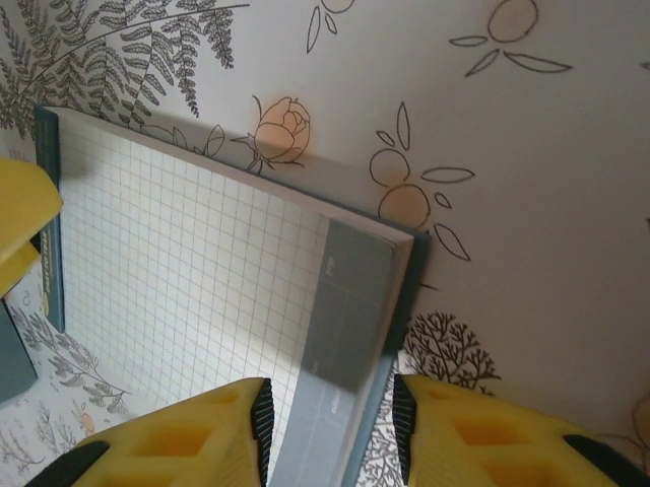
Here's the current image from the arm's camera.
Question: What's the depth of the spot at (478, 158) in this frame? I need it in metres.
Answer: 0.081 m

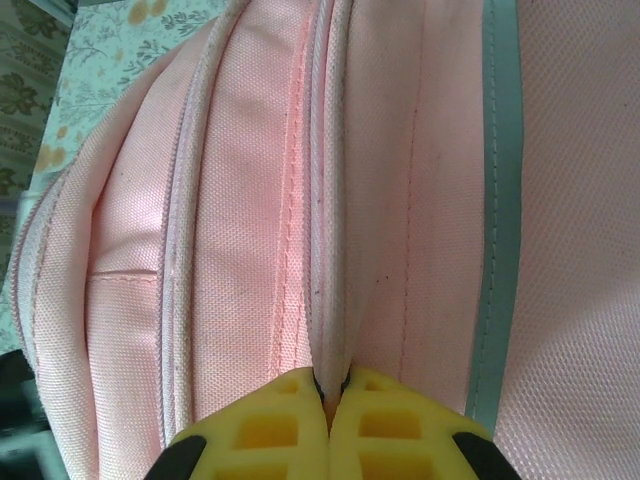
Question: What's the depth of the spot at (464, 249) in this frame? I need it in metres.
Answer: 0.099 m

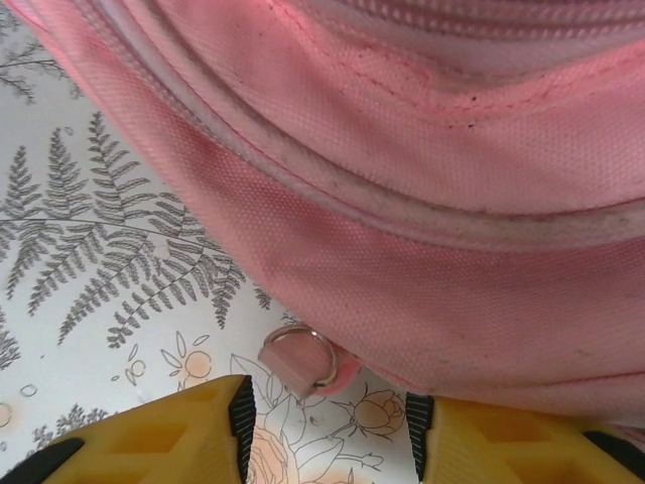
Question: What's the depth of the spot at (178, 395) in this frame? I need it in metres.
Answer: 0.079 m

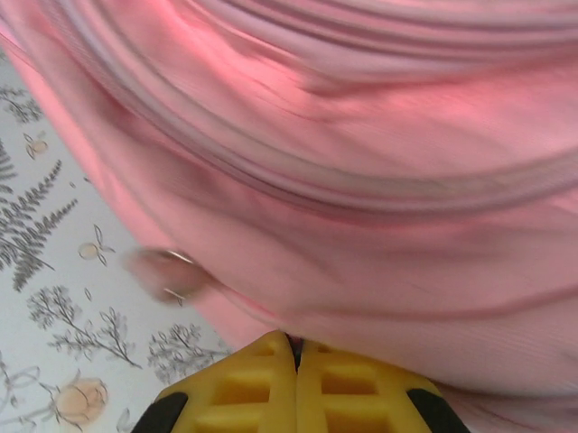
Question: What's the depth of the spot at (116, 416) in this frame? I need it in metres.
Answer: 0.138 m

